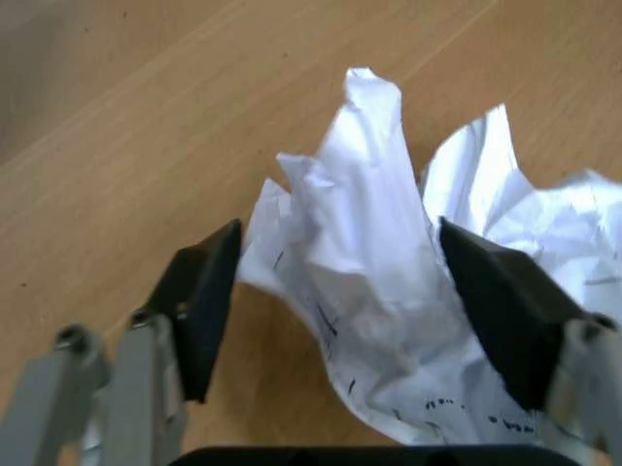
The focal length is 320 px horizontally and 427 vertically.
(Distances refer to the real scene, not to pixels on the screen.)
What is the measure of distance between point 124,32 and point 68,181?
11.3 cm

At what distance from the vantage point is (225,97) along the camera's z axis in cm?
21.2

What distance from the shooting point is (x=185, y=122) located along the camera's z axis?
0.687 feet

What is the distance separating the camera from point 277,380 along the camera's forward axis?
0.472 feet

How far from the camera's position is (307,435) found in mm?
135

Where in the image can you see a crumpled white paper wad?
(390, 292)

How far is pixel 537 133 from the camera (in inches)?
6.58

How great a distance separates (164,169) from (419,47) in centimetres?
17.4

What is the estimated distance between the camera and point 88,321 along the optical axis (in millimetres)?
162

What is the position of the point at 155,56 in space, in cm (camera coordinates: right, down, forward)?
(-11.7, -10.4, 24.0)

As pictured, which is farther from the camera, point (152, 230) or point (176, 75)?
point (176, 75)

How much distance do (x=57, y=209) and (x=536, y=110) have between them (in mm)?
293

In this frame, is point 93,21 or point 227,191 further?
point 93,21

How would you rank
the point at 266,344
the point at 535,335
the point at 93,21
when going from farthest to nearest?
the point at 93,21 > the point at 266,344 > the point at 535,335

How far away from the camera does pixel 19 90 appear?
250 mm

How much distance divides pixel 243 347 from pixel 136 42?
21.6 centimetres

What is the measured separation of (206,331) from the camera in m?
0.092

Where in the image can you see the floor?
[127, 125]

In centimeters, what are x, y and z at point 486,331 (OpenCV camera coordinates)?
(5.9, 2.3, 10.1)
